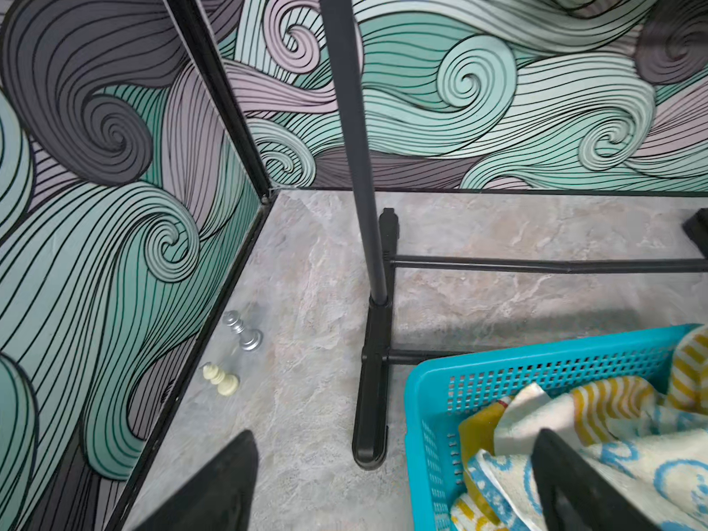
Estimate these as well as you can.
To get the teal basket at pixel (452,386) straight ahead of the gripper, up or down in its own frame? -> down
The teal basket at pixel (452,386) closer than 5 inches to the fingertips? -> nope
